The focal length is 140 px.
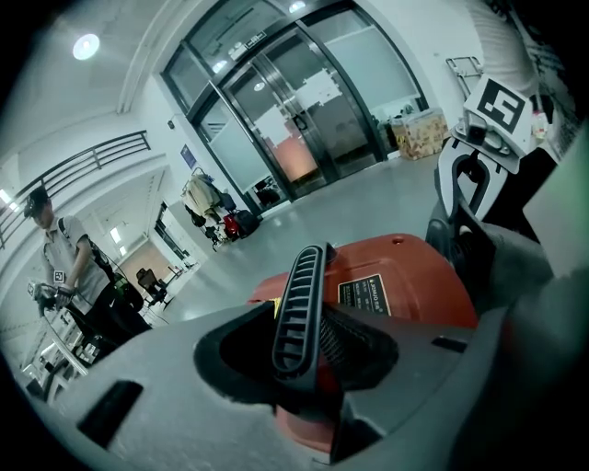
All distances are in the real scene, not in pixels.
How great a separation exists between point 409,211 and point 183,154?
3.72 m

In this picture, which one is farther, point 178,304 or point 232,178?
point 232,178

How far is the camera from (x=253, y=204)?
303.3cm

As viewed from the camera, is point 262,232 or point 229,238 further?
point 229,238

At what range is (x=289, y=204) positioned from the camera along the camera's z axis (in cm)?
262.1

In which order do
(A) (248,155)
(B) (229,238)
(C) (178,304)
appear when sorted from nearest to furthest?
(C) (178,304) → (A) (248,155) → (B) (229,238)

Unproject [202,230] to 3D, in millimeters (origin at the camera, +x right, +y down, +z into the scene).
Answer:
(-2281, -95, 3112)

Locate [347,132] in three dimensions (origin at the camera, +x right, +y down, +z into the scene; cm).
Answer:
(78.6, -151.5, 170.6)

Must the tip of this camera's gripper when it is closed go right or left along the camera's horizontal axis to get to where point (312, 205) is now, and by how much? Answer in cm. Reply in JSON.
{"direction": "right", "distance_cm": 24.1}

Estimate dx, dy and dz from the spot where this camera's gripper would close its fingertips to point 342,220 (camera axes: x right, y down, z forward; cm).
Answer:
(39.8, -17.0, 101.1)

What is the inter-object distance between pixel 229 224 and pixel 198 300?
1501 millimetres

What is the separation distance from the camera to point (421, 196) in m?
0.76

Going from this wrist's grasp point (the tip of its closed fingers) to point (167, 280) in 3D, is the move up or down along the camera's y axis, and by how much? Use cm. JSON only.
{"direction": "down", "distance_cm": 236.8}

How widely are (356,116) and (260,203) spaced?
2.42 meters

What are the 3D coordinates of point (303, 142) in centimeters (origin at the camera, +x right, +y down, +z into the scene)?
(14.3, -146.5, 196.5)

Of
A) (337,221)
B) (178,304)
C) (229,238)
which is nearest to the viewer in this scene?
(337,221)

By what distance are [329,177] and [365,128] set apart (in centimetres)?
95.4

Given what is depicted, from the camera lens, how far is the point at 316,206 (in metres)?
1.75

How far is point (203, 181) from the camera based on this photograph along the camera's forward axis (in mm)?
2166

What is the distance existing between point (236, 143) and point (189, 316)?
2.81 m

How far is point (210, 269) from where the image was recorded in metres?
2.13

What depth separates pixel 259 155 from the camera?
2.20 meters

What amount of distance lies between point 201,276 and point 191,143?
100.66 inches

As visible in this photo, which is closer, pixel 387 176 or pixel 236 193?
pixel 387 176

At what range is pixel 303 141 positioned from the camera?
6.421 feet

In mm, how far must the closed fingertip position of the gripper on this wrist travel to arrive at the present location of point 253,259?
1437

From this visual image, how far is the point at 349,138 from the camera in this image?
1753mm
